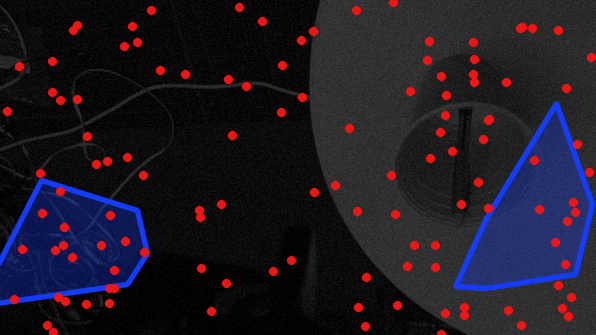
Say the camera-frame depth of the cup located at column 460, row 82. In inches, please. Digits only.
15.3

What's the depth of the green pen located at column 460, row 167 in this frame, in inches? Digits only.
16.2

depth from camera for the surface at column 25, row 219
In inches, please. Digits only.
62.8

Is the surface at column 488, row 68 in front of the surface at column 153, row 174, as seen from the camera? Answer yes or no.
Yes.

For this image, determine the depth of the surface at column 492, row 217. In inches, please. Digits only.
15.6

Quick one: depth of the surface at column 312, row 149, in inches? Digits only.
51.4

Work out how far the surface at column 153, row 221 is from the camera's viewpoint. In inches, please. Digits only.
59.7

